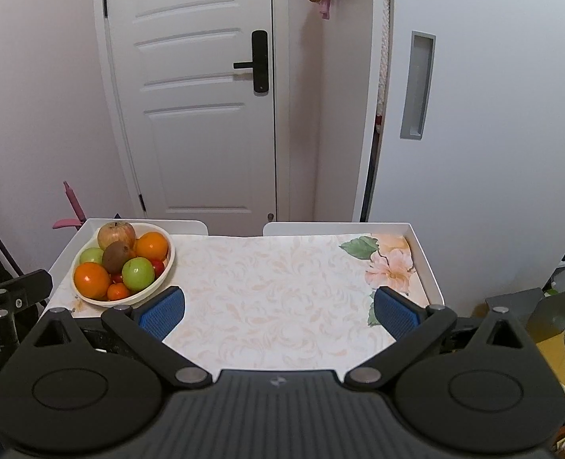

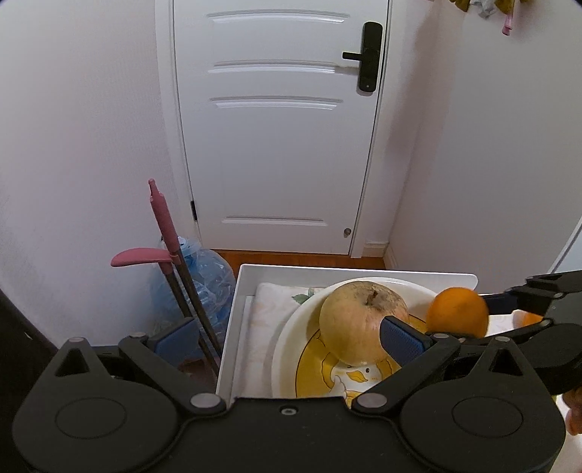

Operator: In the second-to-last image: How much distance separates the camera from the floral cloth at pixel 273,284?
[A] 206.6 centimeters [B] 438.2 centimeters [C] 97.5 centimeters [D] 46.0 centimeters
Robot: [D]
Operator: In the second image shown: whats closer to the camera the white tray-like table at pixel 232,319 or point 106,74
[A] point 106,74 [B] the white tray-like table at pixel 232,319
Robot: [B]
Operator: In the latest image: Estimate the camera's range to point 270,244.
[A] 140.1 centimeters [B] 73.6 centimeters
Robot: [A]
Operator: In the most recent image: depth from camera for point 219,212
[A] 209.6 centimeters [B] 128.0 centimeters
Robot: [B]
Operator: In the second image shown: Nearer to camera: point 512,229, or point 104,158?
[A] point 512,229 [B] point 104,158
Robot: [A]
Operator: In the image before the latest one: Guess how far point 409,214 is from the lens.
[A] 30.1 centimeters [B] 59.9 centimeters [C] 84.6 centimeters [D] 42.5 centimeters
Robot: [B]
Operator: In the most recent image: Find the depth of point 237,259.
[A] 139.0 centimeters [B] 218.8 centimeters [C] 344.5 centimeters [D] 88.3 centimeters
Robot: [A]
